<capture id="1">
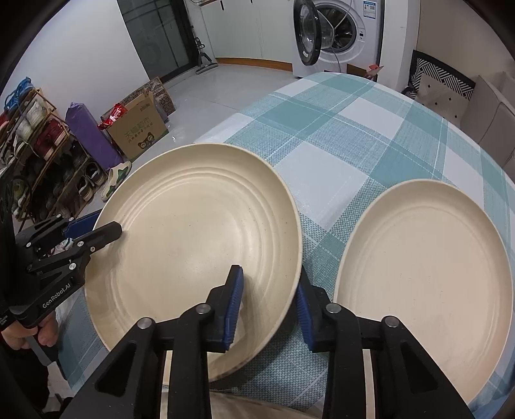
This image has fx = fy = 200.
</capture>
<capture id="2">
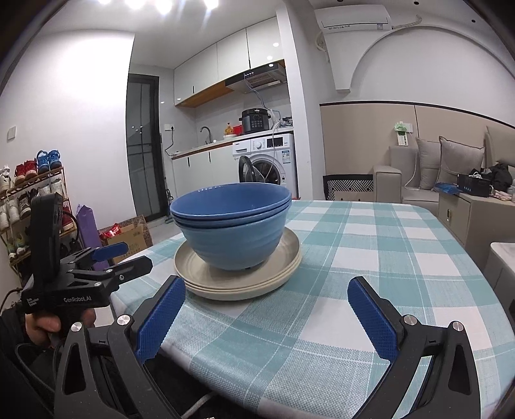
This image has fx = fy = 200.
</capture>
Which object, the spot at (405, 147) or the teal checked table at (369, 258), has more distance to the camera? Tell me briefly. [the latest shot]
It's the spot at (405, 147).
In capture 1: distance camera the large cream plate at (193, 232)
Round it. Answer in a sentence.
The camera is 0.15 metres from the large cream plate at (193, 232).
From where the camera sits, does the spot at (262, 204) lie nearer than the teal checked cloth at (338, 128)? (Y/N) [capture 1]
Y
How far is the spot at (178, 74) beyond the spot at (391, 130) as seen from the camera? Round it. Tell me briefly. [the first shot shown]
1.36 metres behind.
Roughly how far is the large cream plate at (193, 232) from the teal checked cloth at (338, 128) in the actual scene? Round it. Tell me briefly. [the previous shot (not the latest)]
The distance is about 0.19 metres.
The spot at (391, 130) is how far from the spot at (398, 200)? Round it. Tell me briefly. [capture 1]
About 0.13 metres apart.
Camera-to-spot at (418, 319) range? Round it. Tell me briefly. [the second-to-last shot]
0.10 metres from the camera.
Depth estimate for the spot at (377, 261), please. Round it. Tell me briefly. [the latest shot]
Maybe 0.27 metres.
